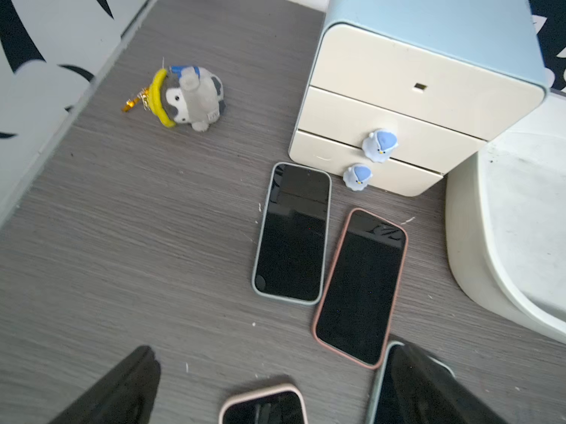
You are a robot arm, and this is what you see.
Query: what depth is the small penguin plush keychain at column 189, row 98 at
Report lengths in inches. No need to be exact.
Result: Looks like 11 inches.
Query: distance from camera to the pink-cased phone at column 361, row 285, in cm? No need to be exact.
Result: That's 28 centimeters.
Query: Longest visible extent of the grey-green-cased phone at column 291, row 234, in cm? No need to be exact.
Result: 15 centimeters.
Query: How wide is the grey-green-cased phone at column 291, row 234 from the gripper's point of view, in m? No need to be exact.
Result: Somewhere near 0.08 meters.
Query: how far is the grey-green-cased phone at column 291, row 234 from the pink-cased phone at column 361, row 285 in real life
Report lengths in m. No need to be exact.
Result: Straight line: 0.09 meters.
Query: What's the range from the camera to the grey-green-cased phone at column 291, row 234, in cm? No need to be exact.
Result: 28 centimeters, roughly.
